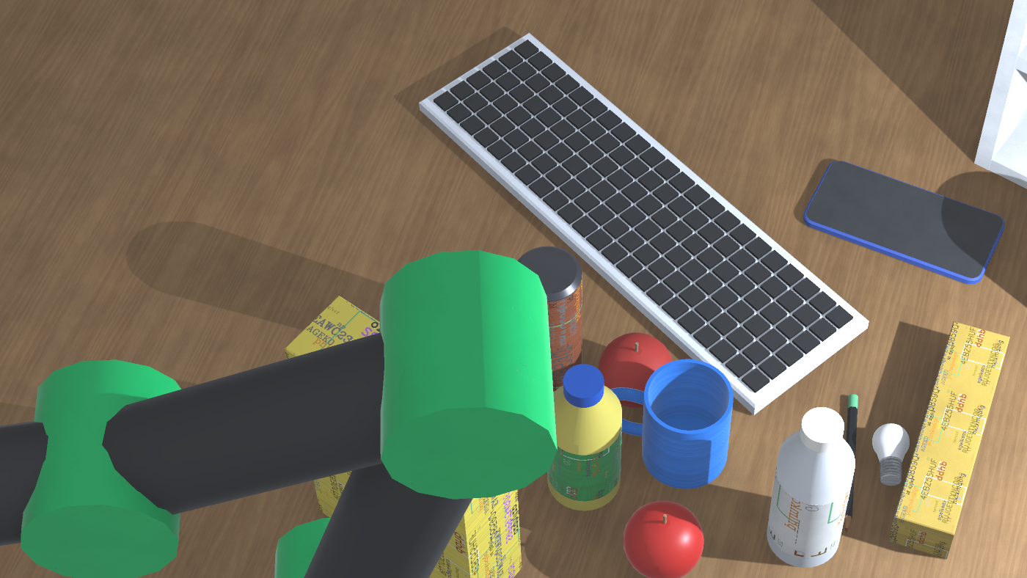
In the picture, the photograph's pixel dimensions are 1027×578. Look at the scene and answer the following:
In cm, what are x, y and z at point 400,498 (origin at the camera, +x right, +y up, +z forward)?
(-6.3, -11.8, 111.5)

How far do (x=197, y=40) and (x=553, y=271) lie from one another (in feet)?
1.70

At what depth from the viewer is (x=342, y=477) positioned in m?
1.47

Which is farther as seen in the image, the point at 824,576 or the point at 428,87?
the point at 428,87

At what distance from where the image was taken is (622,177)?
172.1cm

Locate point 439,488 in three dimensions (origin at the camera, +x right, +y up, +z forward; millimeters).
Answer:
(-40, -108, 1072)

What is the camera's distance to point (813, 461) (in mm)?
1409

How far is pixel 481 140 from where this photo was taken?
1.75m

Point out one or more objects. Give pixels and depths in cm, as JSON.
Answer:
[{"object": "bulb", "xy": [890, 452], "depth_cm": 154.1}, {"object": "keyboard", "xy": [645, 221], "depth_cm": 169.1}]

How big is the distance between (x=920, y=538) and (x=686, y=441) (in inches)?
7.60

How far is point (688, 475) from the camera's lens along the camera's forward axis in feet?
5.05

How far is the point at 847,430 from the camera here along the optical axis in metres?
1.58

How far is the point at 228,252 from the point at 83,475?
576 mm

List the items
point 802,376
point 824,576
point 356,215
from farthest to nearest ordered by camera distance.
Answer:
point 356,215
point 802,376
point 824,576

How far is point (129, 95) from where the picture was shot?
181.7cm

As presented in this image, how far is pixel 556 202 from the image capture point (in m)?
1.71

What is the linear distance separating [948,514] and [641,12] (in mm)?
604

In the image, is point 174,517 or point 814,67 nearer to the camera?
point 174,517
